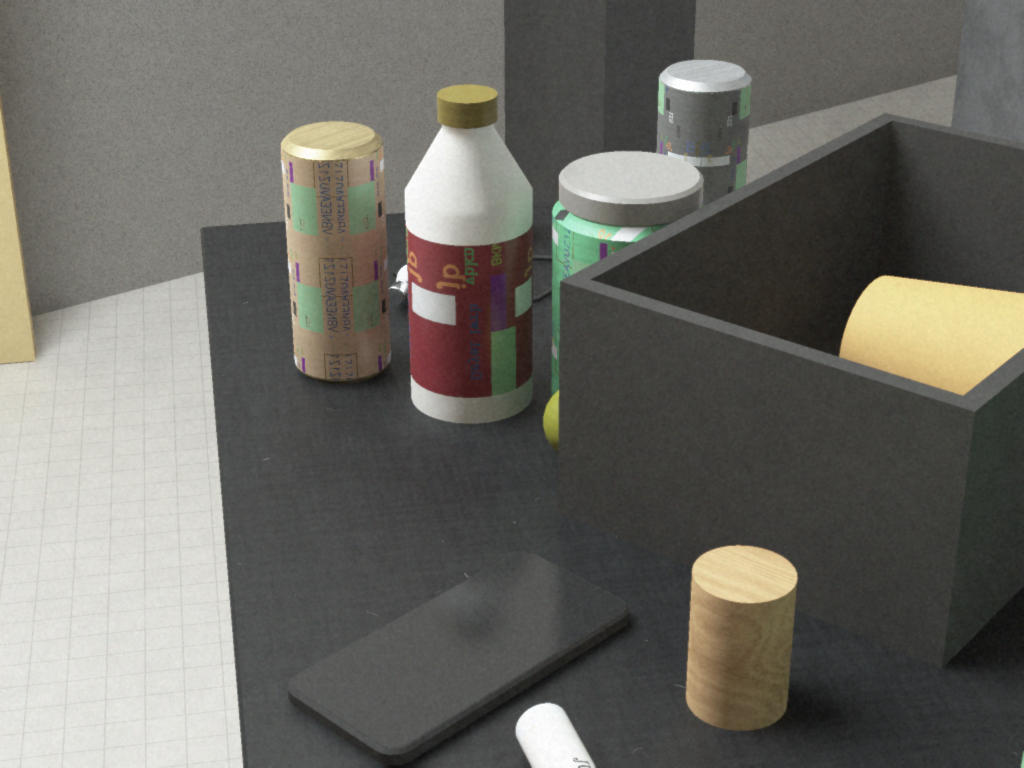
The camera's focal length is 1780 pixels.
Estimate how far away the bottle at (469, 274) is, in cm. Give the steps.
Physical size ≈ 17.4 cm
Endpoints: (469, 85), (469, 423)
Size in the image = 423 - 85 = 338 px
Depth = focal length * physical size / size in the image = 1780 * 17.4 / 338 = 91.6 cm
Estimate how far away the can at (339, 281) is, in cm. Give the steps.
Physical size ≈ 13.9 cm
Endpoints: (330, 122), (345, 383)
Size in the image = sqrt((345 - 330)^2 + (383 - 122)^2) = 261 px
Depth = focal length * physical size / size in the image = 1780 * 13.9 / 261 = 94.8 cm
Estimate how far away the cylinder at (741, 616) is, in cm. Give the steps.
Physical size ≈ 7.1 cm
Endpoints: (735, 729), (746, 546)
Size in the image = sqrt((746 - 735)^2 + (729 - 546)^2) = 183 px
Depth = focal length * physical size / size in the image = 1780 * 7.1 / 183 = 69.1 cm
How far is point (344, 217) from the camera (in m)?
0.92
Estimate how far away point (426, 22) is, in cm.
340.8
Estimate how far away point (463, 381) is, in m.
0.92
